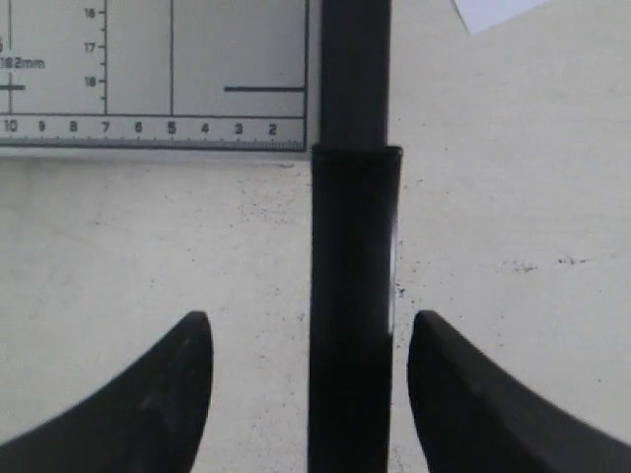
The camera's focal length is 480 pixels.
In which direction, left or right, would the white paper @ <480, 15> travel across the frame if it were taken away from the middle?
A. left
B. right
Answer:
B.
Which side edge of the image is the white paper @ <480, 15> close to, left or right?
A. right
B. left
Answer:
A.
